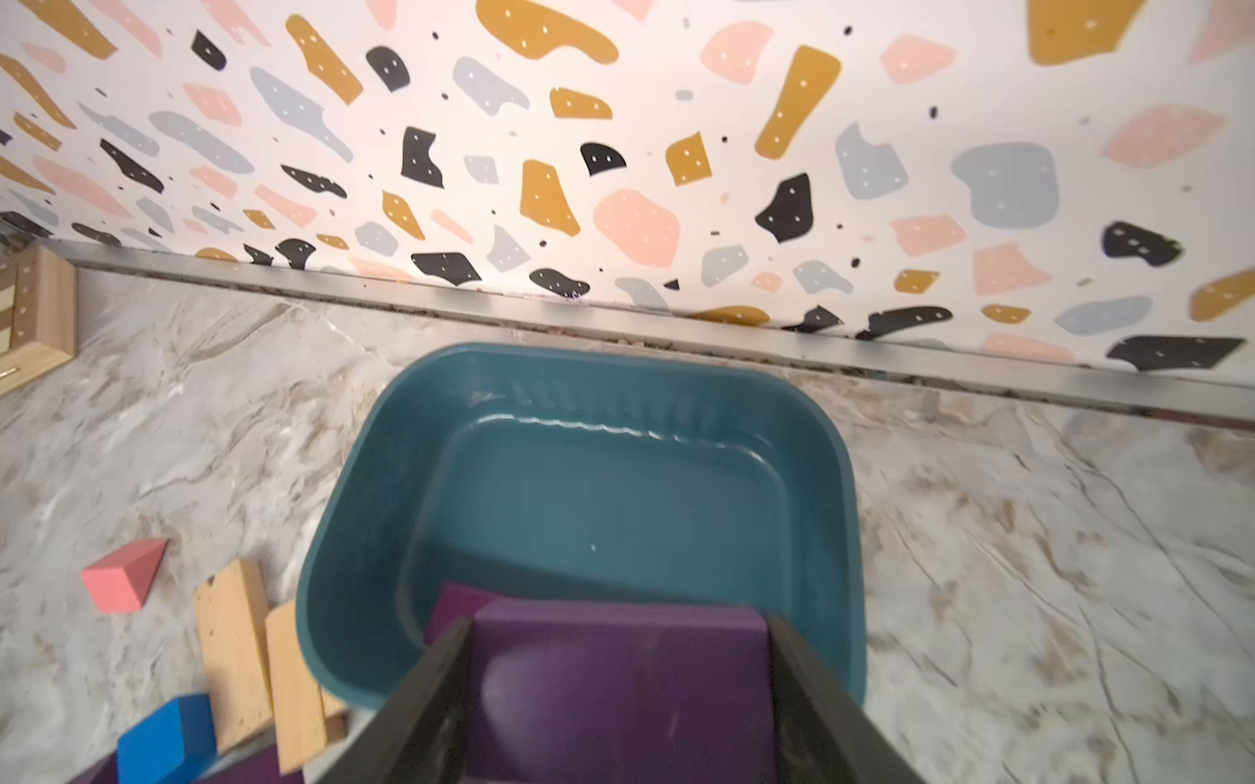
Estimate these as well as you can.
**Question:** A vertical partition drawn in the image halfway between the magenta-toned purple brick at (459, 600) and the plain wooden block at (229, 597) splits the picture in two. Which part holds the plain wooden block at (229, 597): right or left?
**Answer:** Left.

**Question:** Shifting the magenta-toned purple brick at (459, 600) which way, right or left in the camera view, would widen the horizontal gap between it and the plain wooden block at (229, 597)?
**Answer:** Right.

